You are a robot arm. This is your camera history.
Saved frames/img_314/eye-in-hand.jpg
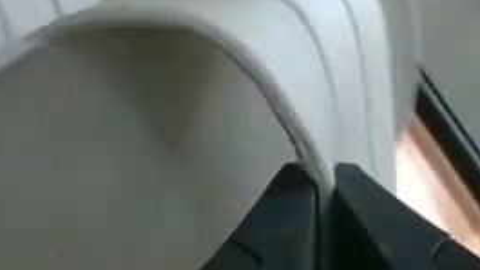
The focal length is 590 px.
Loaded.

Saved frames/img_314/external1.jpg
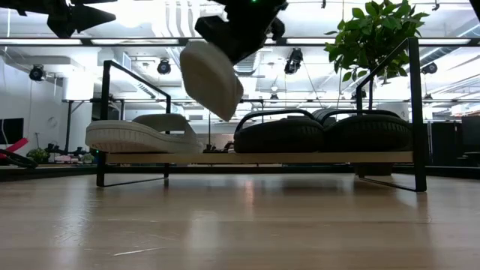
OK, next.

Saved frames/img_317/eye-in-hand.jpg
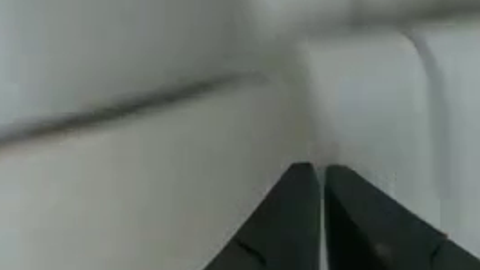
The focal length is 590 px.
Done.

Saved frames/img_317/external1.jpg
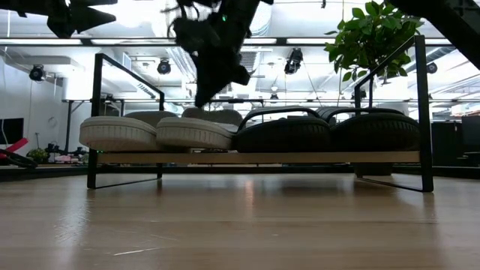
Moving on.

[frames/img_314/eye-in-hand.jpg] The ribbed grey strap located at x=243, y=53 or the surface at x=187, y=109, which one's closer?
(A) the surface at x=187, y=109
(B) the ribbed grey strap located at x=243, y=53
(B) the ribbed grey strap located at x=243, y=53
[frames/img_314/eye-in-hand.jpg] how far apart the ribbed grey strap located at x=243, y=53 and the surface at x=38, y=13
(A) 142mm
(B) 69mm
(A) 142mm
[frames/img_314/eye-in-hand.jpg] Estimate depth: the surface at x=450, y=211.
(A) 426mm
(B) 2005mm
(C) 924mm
(A) 426mm
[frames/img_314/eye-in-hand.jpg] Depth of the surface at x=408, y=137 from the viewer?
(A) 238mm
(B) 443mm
(B) 443mm
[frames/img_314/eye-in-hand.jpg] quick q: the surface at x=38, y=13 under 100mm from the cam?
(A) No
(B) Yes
(A) No
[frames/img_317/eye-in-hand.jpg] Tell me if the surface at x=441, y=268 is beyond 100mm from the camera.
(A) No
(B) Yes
(A) No
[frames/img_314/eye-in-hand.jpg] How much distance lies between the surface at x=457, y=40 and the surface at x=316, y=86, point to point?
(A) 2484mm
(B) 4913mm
(A) 2484mm
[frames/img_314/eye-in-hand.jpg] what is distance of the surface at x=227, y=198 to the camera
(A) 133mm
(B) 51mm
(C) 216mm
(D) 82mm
(A) 133mm
